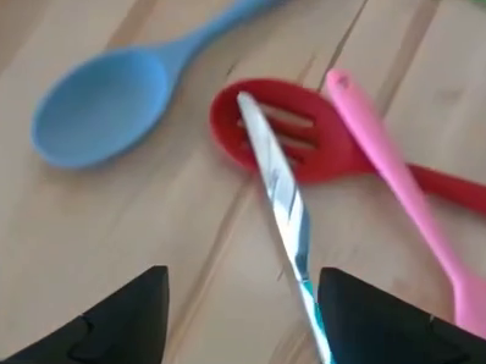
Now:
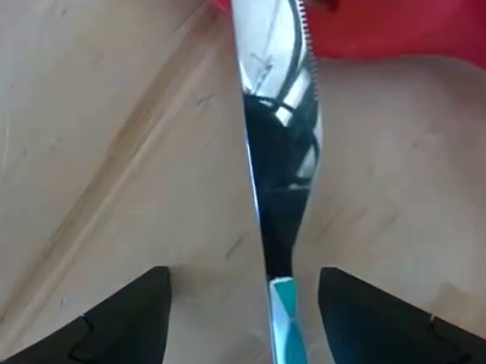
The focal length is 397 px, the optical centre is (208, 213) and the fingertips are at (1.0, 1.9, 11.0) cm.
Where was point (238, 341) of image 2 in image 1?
[290, 323]
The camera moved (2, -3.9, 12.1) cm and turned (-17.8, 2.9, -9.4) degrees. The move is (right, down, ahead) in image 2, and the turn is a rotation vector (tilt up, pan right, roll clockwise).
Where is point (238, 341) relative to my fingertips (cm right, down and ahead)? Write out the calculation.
In image 1: (290, 323)
Lens distortion: small
With the camera's turn undone = (290, 323) rotated by (17.8, -2.9, 9.4) degrees = (258, 207)
Shift in y = 207 - 341 = -134 px
Pixels from centre = 207 - 213 = -6 px
Depth = (focal length · move down - pixels from centre · move ahead) / shift = (397 · (-3.9) - (-6) · 12.1) / (-134) = (-1548.3 - (-72.6)) / (-134) = -1475.7 / (-134) = 11.0 cm
Right of the camera = (x - centre x) · depth / focal length = (238 - 208) · 11.0 / 397 = 0.8 cm
Down from the camera = (y - centre y) · depth / focal length = (341 - 213) · 11.0 / 397 = 3.5 cm
From the fingertips = (right, down, depth) - fingertips = (0.8, 3.5, 11.0) - (1.0, 1.9, 11.0) = (-0.2, 1.6, 0.0) cm
Between the fingers? maybe
